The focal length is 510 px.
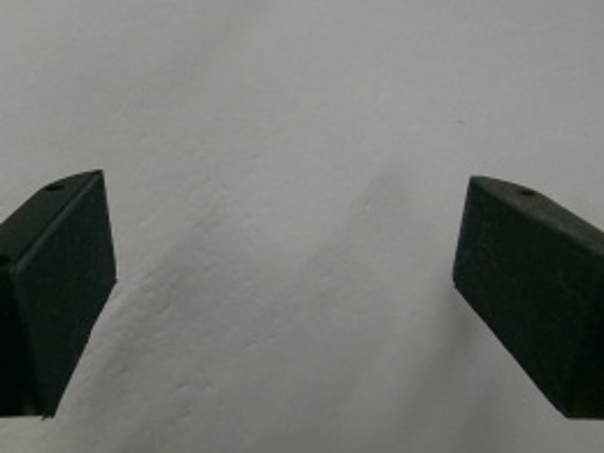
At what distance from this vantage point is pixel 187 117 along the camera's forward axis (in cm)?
13.7

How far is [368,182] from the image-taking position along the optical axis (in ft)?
0.434

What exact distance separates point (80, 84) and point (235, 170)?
0.054 m

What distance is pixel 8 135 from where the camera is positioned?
5.28 inches

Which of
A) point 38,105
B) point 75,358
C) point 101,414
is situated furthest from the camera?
point 38,105

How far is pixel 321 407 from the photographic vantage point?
116 millimetres

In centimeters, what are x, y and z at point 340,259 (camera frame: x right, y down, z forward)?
(0.9, 0.8, 12.6)

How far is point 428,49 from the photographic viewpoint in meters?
0.144

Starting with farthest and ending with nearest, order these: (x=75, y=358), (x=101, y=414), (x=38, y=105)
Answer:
(x=38, y=105) > (x=101, y=414) > (x=75, y=358)

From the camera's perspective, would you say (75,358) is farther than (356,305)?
No

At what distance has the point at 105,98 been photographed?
0.138 metres

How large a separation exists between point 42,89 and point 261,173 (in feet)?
0.228

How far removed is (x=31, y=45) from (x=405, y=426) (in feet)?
0.480

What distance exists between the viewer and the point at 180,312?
0.122 metres

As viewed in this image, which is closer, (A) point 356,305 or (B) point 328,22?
(A) point 356,305

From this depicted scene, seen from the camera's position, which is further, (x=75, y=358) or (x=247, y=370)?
(x=247, y=370)

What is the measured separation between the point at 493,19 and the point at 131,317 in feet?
0.422

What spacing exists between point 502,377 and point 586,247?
5.4 centimetres

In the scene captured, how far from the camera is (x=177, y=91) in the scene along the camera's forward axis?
0.456 ft

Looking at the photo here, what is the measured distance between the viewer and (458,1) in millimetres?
150

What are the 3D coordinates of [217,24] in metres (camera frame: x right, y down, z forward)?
(-0.025, -0.060, 0.146)

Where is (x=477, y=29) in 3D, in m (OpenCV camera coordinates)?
(0.049, -0.056, 0.147)

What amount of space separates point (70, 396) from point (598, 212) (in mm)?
136
